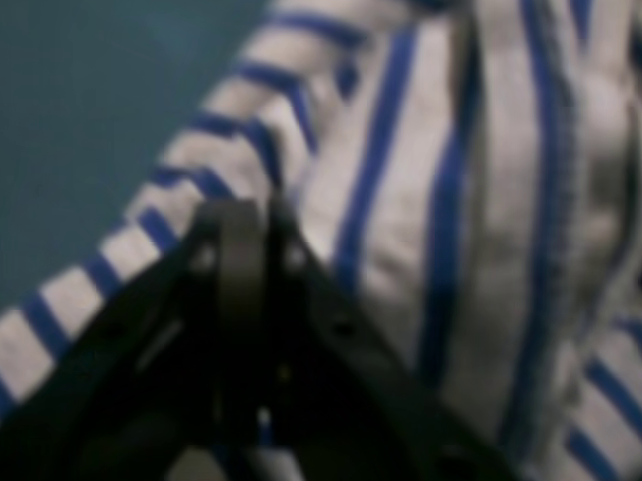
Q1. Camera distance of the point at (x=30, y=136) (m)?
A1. 0.176 meters

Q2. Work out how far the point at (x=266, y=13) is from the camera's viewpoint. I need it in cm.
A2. 19.1 centimeters

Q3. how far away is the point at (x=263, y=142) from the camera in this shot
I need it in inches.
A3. 6.5 inches

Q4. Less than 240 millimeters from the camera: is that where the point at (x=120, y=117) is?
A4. yes

